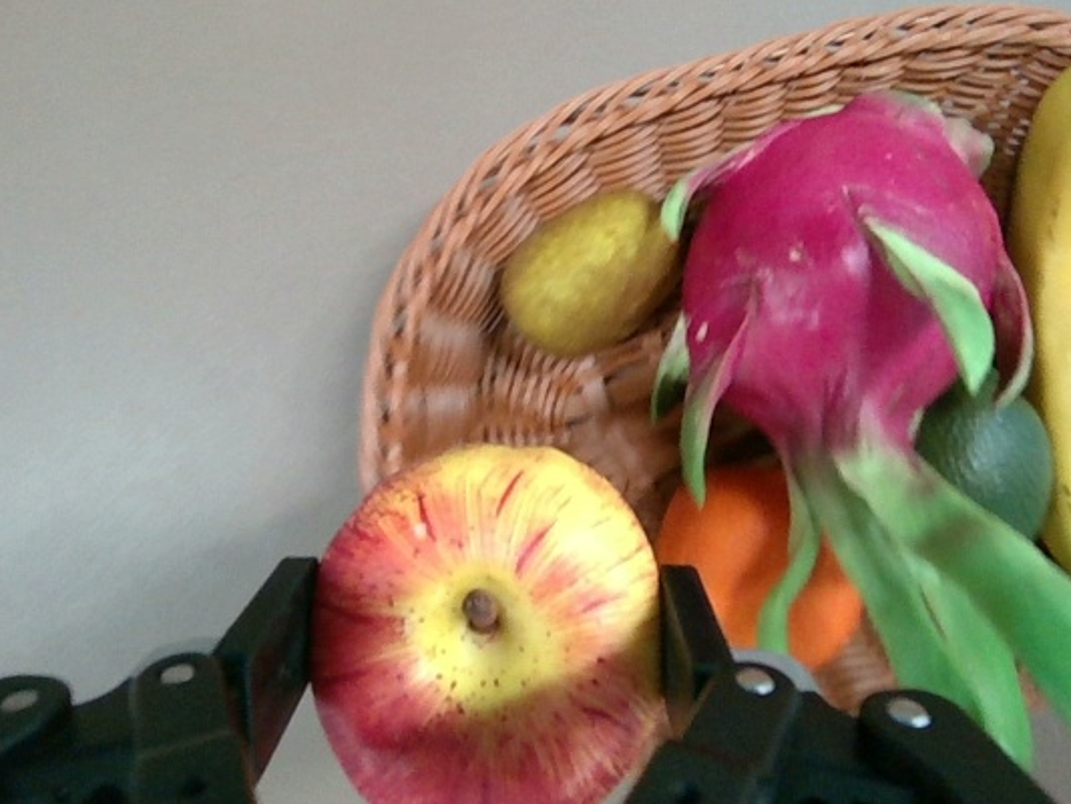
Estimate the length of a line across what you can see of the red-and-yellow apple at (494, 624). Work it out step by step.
Real size ≈ 6.2 cm
Opposite edges: (314, 624), (658, 624)
Size in the image = 658 - 314 = 344 px
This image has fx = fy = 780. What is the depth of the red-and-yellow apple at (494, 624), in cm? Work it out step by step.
Depth = focal length * real size / size in the image = 780 * 6.2 / 344 = 14.1 cm
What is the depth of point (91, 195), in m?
0.320
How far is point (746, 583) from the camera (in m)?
0.241
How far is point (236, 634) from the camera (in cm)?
12.5
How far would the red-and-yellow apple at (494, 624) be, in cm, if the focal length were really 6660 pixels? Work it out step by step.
Depth = focal length * real size / size in the image = 6660 * 6.2 / 344 = 120.0 cm
